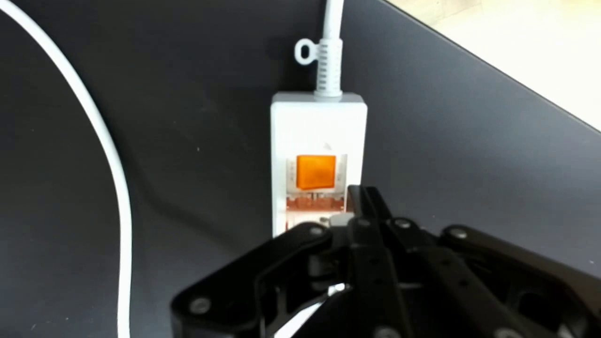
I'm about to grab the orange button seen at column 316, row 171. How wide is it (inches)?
0.8 inches

